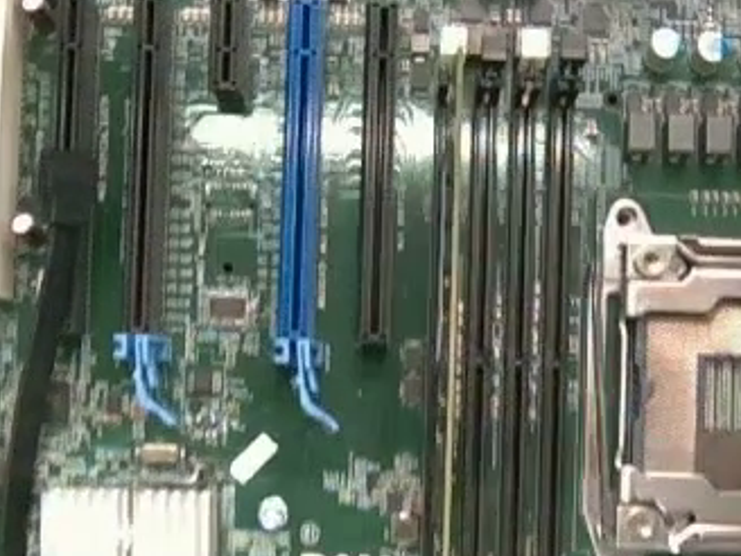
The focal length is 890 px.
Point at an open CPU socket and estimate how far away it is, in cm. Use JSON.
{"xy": [726, 394], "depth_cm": 23.9}
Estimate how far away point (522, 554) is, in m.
0.236
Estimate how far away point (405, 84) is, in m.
0.241
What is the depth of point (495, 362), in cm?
23.8
